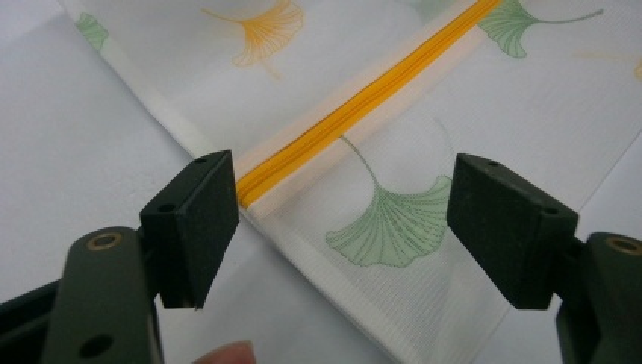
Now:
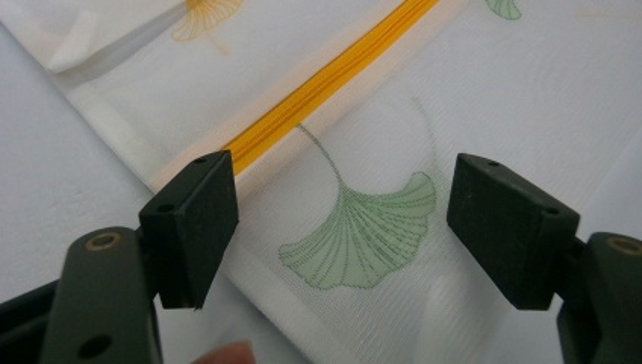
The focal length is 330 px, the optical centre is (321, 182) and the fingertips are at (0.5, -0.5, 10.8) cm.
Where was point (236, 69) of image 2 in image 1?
[287, 90]
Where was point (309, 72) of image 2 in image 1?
[349, 94]
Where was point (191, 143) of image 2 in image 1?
[250, 147]
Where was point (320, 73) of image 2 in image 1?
[358, 96]
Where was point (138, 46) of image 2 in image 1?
[204, 68]
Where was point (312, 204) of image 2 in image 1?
[352, 199]
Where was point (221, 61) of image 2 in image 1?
[274, 84]
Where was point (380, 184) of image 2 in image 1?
[410, 185]
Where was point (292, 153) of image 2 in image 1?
[336, 159]
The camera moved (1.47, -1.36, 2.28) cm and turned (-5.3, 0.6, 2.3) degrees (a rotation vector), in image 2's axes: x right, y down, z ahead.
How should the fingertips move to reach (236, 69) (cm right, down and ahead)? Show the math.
Match in image 1: (287, 90)
Lens distortion: small
With the camera's turn undone = (287, 90) rotated by (5.3, -0.6, -2.3) degrees = (278, 58)
Parallax in x = 278 - 236 = 42 px
Pixels from centre = 278 - 321 = -43 px
Depth = (focal length * move right - pixels from centre * move ahead) / parallax = (330 * 1.47 - (-43) * 2.28) / 42 = (485.1 - (-98.04)) / 42 = 583.14 / 42 = 13.9 cm
Right of the camera = (x - centre x) * depth / focal length = (236 - 321) * 13.9 / 330 = -3.6 cm
Down from the camera = (y - centre y) * depth / focal length = (69 - 182) * 13.9 / 330 = -4.8 cm
Offset = (right, down, depth) - fingertips = (-3.6, -4.8, 13.9) - (0.5, -0.5, 10.8) = (-4.1, -4.3, 3.1) cm
Between the fingers? no
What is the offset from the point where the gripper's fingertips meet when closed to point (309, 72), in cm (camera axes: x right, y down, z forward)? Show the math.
Match in image 1: (349, 94)
Lens distortion: small
With the camera's turn undone = (349, 94) rotated by (5.3, -0.6, -2.3) degrees = (342, 59)
Parallax in x = 342 - 309 = 33 px
Pixels from centre = 342 - 321 = 21 px
Depth = (focal length * move right - pixels from centre * move ahead) / parallax = (330 * 1.47 - 21 * 2.28) / 33 = (485.1 - 47.88) / 33 = 437.22 / 33 = 13.2 cm
Right of the camera = (x - centre x) * depth / focal length = (309 - 321) * 13.2 / 330 = -0.5 cm
Down from the camera = (y - centre y) * depth / focal length = (72 - 182) * 13.2 / 330 = -4.4 cm
Offset = (right, down, depth) - fingertips = (-0.5, -4.4, 13.2) - (0.5, -0.5, 10.8) = (-1.0, -3.9, 2.4) cm
Between the fingers? no
